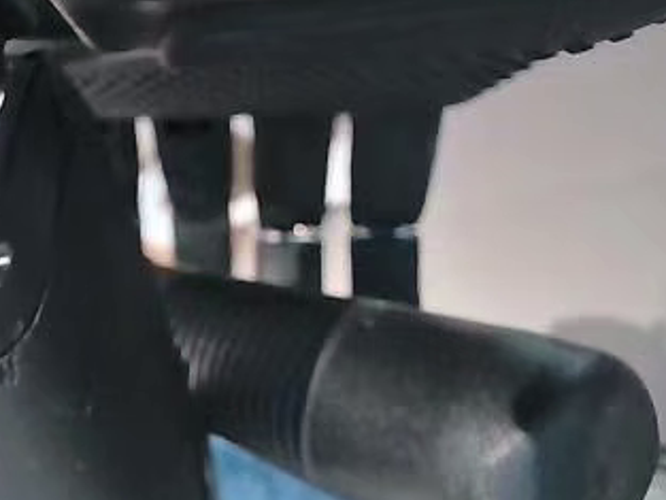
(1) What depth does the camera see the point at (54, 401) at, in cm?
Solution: 5.9 centimetres.
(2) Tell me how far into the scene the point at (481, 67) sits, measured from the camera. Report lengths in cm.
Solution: 7.9 centimetres.
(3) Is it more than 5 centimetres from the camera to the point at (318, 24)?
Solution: Yes.
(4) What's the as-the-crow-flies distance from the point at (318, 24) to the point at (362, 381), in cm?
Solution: 4.5 centimetres.
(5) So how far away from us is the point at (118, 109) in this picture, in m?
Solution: 0.078 metres.
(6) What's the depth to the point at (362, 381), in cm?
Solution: 8.8 centimetres.
